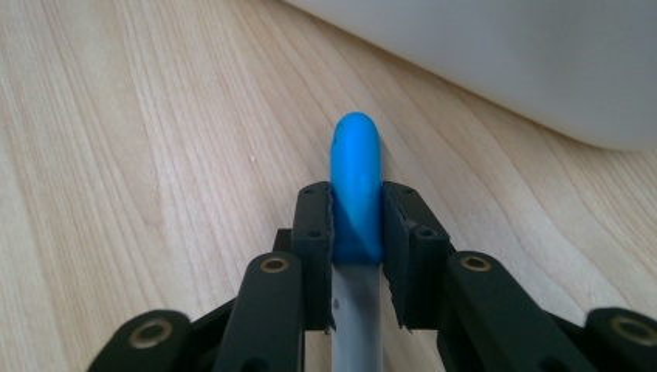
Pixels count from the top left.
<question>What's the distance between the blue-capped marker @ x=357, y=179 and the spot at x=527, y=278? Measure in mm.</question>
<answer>70 mm</answer>
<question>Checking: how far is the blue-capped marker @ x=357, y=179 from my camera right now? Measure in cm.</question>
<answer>9.2 cm</answer>
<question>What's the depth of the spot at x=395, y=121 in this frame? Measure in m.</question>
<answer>0.122 m</answer>
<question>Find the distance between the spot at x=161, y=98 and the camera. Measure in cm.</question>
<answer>12.3 cm</answer>
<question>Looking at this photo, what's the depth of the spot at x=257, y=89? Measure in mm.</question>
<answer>124 mm</answer>
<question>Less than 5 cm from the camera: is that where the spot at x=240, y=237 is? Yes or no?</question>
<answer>no</answer>
